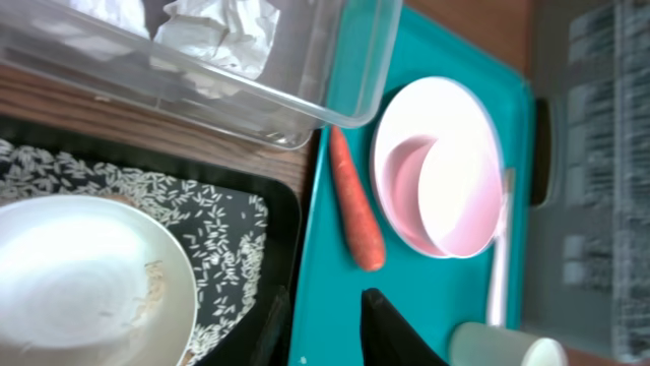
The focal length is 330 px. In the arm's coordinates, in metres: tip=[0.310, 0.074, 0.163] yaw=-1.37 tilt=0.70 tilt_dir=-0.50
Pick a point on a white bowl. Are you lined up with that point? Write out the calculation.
White bowl: at (98, 291)
Where the gripper would land if lowered straight down: (214, 240)
Gap right in the image ≈ -0.071 m
Gap up in the image ≈ -0.027 m
Image right, in the arm's axes = (cos(yaw), sin(yaw)) = (cos(-1.37), sin(-1.37)) = (0.199, -0.980)
Image up, in the arm's axes = (-sin(yaw), cos(yaw)) = (0.980, 0.199)
Move = gap right * image right + gap up * image up = -0.071 * (0.199, -0.980) + (-0.027) * (0.980, 0.199) = (-0.041, 0.064) m
Goal = tip + move = (0.310, 0.074) + (-0.041, 0.064) = (0.269, 0.138) m
Distance to move = sqrt((-0.041)^2 + 0.064^2) = 0.076 m
Lined up (within 0.02 m)? 0.076 >= 0.02, so no
